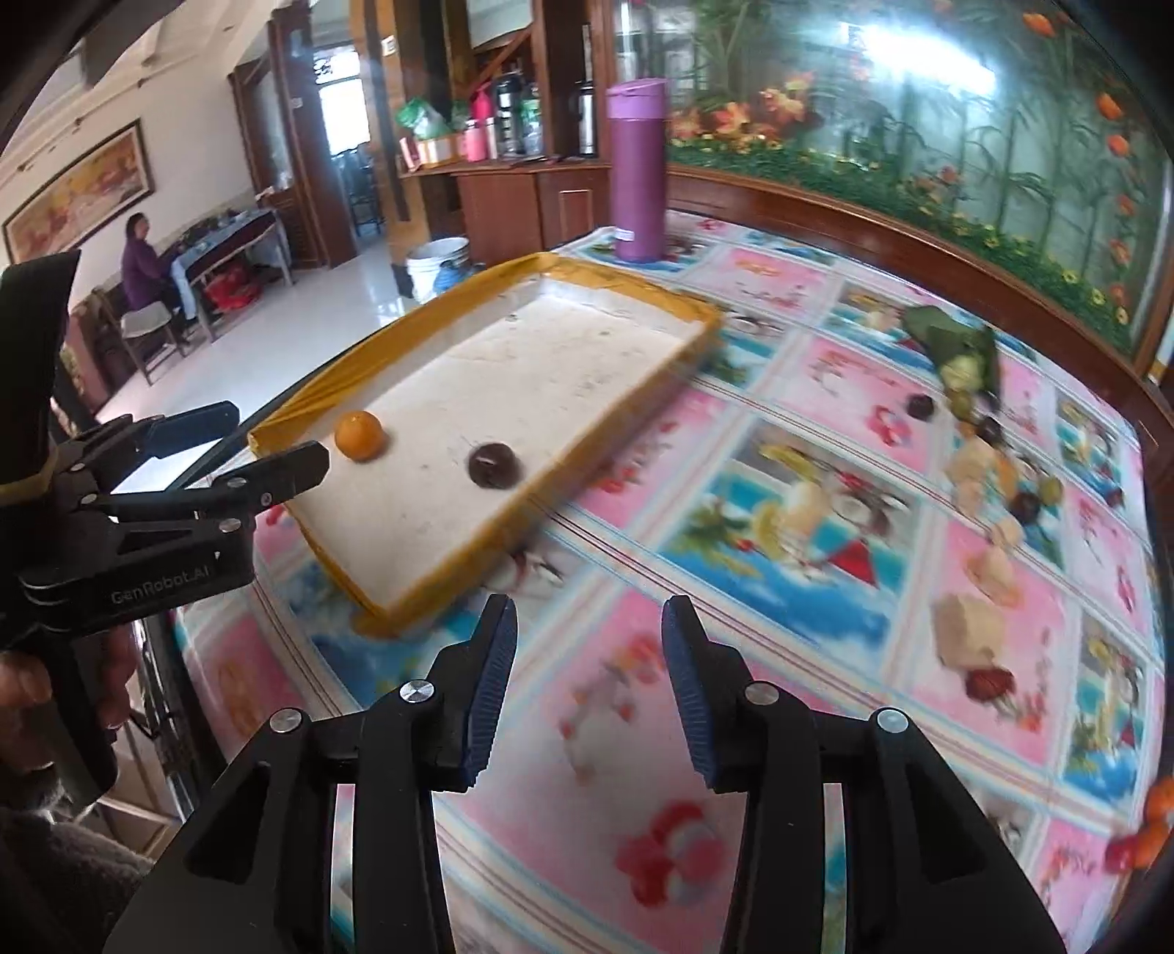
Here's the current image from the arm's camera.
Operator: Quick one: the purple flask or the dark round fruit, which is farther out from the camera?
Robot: the purple flask
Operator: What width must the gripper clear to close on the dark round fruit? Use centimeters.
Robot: approximately 3.0 centimetres
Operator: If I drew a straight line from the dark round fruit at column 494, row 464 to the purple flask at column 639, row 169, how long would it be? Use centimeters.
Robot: approximately 37.5 centimetres
